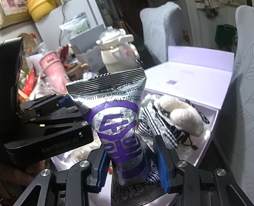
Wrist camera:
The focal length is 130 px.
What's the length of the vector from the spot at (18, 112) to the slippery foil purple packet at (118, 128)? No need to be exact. Roughly 10 cm.
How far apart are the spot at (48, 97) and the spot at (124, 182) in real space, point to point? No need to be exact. Roughly 16 cm.
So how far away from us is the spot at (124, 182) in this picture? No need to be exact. Roughly 10 cm.
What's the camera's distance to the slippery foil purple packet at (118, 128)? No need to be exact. Roughly 9 cm.
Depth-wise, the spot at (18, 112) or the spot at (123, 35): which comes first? The spot at (18, 112).
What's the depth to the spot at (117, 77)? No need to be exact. Roughly 11 cm.
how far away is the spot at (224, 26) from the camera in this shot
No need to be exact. Roughly 121 cm.
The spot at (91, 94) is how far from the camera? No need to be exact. Roughly 10 cm.
